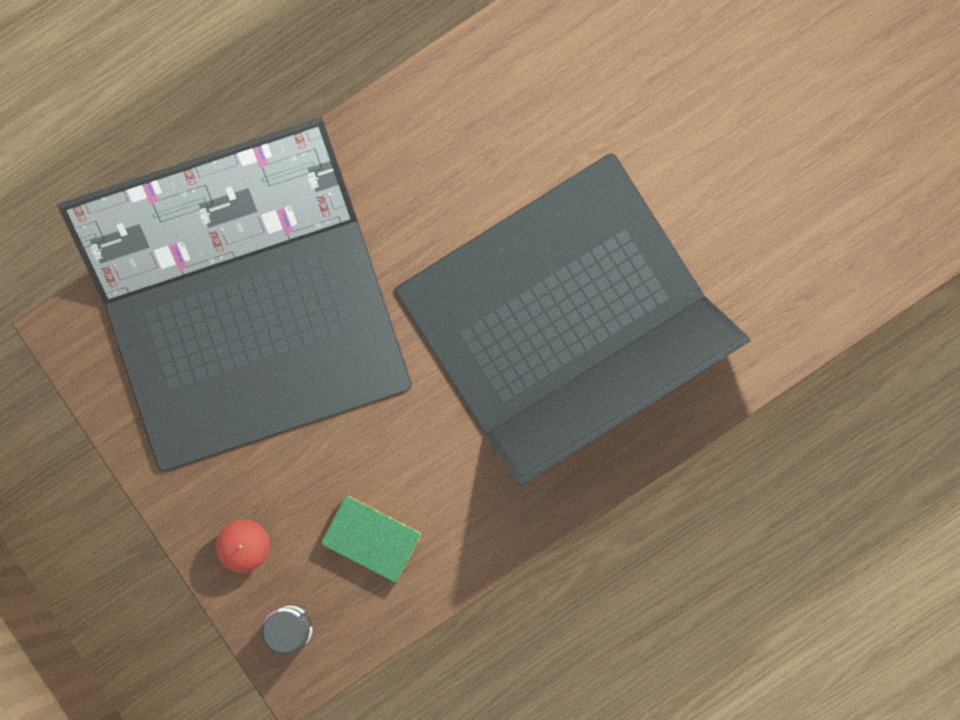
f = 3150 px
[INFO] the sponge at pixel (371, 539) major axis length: 0.11 m
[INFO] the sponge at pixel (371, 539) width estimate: 0.07 m
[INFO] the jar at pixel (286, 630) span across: 0.07 m
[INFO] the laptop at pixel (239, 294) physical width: 0.36 m
